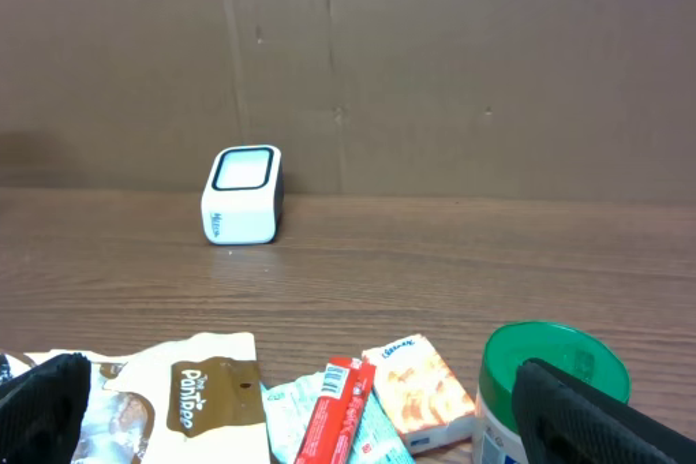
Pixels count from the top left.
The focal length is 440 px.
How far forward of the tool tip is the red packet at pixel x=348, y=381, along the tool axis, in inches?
Around 5.8 in to go.
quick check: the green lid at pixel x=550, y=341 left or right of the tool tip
Right, as far as I can tell.
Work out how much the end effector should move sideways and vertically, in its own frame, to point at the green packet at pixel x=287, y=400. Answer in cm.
The in-plane displacement from the gripper axis to the green packet at pixel x=287, y=400 amounts to 1.2 cm left and 16.3 cm down.
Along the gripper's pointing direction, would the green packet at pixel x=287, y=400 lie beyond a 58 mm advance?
Yep.
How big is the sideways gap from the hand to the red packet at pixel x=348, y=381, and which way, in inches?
1.1 in right or so.
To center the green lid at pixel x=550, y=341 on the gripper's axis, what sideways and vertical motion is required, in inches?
The sideways and vertical offset from the gripper's axis to the green lid at pixel x=550, y=341 is 5.1 in right and 3.3 in down.
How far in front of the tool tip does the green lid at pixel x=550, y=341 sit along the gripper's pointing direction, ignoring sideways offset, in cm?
Close to 11.2 cm.
